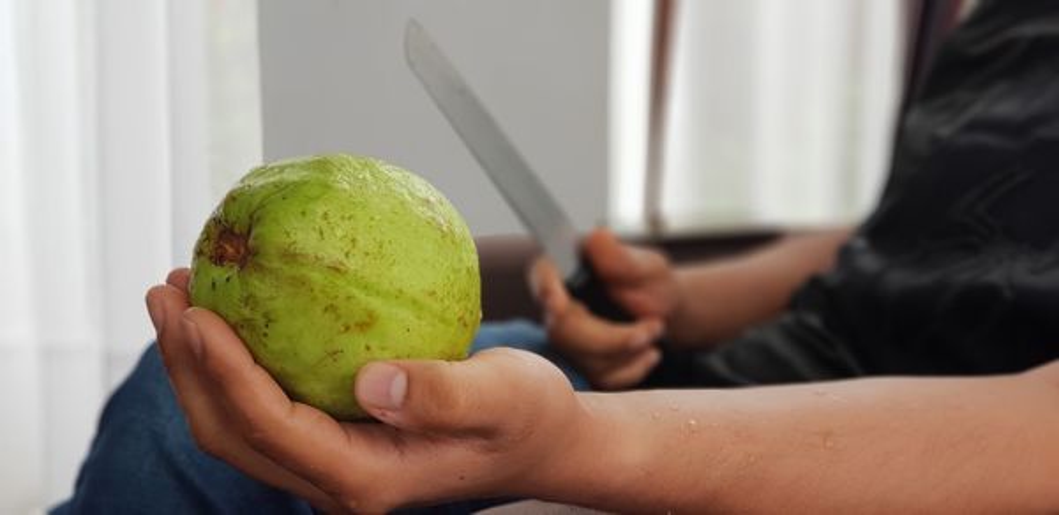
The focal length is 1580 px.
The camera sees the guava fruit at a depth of 20.4in.
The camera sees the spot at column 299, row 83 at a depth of 22.3in.
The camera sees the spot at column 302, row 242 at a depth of 20.5in.
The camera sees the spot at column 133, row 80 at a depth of 28.3in.
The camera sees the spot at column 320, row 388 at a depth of 20.7in.
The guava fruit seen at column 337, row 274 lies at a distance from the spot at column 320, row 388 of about 1.5in.
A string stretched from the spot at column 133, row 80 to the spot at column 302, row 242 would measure 9.4in.
